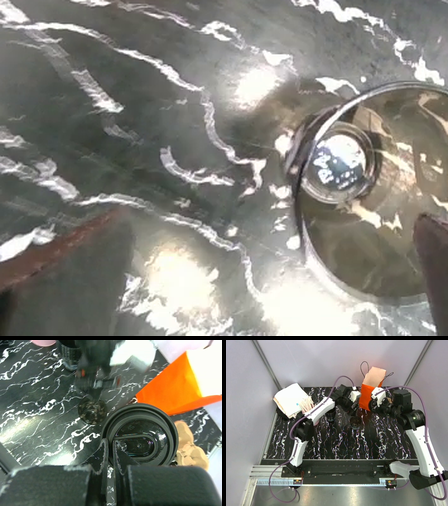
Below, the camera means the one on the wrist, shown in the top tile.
- the spot at pixel <142, 22> camera range: 25.6 cm
- lens-to-lidless cup at <407, 187> distance: 27.9 cm
- which farther the spot at pixel <70, 310> vs the spot at pixel <228, 140>: The spot at pixel <228, 140>
- the spot at pixel <172, 27> distance from lens: 25.7 cm
- point-to-point distance the lidless cup at <407, 187>–the spot at pixel <142, 22>: 17.3 cm
